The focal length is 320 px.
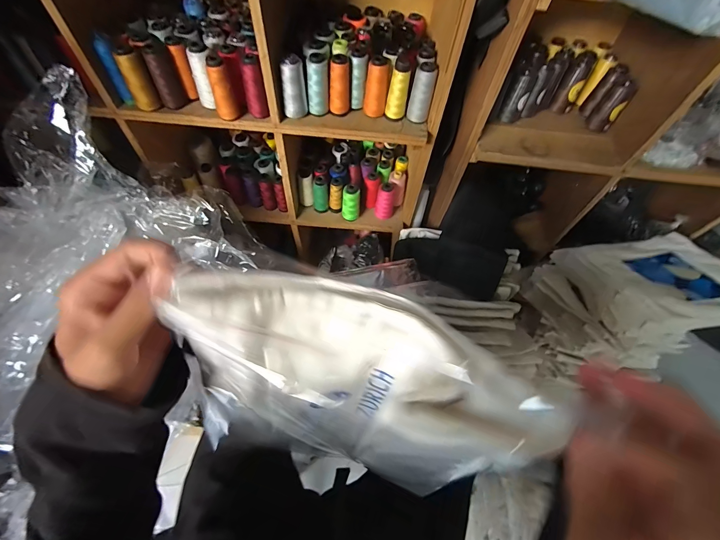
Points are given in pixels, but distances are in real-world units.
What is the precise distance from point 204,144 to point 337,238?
1.797 feet

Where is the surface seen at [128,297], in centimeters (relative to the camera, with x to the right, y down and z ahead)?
(-13.2, 1.6, 18.5)

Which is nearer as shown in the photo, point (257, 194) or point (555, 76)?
point (555, 76)

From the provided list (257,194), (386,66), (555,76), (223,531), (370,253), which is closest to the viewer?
(223,531)

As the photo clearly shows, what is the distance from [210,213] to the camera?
0.713 meters

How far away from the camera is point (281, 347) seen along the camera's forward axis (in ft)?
0.760

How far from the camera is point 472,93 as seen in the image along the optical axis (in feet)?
2.341

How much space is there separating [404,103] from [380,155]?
267 millimetres

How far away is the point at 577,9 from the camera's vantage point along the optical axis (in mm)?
757

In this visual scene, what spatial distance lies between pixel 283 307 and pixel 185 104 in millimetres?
702

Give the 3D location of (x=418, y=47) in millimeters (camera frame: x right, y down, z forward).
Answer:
(122, -463, 675)

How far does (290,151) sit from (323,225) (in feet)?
0.844

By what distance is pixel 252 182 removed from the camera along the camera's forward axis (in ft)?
2.933

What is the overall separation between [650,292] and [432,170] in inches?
22.89

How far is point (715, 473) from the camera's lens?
0.143 meters

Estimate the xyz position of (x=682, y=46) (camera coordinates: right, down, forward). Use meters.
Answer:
(0.591, -0.408, 0.593)

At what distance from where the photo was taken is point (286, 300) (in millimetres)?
201

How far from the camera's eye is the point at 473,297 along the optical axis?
0.833m

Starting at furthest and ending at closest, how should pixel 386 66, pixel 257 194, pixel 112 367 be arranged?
pixel 257 194 > pixel 386 66 > pixel 112 367

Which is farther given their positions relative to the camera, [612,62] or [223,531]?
[612,62]

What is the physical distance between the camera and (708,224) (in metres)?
0.852

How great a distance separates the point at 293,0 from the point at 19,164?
596 mm
